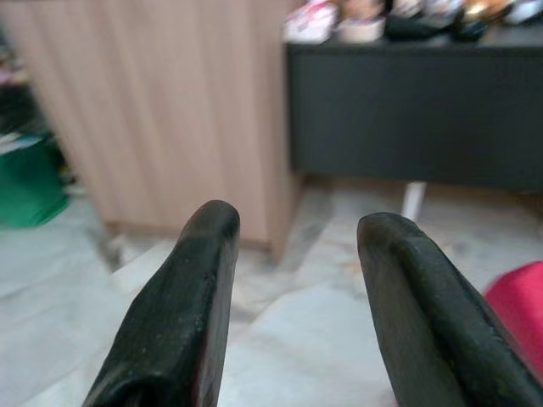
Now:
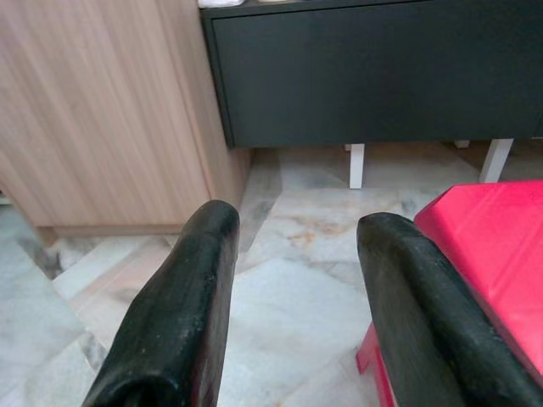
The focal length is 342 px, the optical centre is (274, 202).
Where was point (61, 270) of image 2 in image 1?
[122, 263]
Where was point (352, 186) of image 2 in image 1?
hidden
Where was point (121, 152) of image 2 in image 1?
[194, 165]
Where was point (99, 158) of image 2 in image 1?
[173, 168]
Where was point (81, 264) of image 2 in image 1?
[141, 261]
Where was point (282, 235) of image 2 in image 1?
[330, 261]
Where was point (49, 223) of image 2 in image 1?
[117, 218]
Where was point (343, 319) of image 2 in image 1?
hidden
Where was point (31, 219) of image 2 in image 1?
[102, 212]
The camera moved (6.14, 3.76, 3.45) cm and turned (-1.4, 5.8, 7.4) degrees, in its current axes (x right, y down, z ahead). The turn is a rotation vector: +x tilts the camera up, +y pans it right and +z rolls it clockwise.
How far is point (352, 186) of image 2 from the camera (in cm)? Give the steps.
Same point in image 1: hidden, so can't triangulate
Depth by eye ≈ 112.3 cm
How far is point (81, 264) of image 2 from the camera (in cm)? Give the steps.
Same point in image 1: (141, 261)
Lens distortion: small
With the camera's turn undone = (141, 261) rotated by (1.4, -5.8, -7.4) degrees = (109, 274)
Shift in x = 109 - 81 = 28 px
Pixels from centre = 109 - 274 = -165 px
Depth = (focal length · move right - pixels from centre · move ahead) / shift = (342 · 6.14 - (-165) · 3.45) / 28 = (2099.88 - (-569.25)) / 28 = 2669.13 / 28 = 95.3 cm
